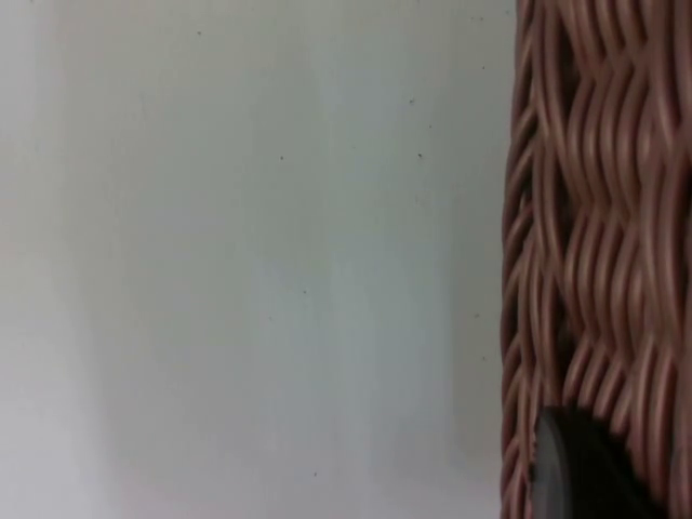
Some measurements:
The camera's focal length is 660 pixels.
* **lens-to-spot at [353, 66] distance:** 24.8 cm
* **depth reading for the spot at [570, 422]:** 13.0 cm
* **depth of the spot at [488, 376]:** 28.7 cm
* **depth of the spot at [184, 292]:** 23.1 cm
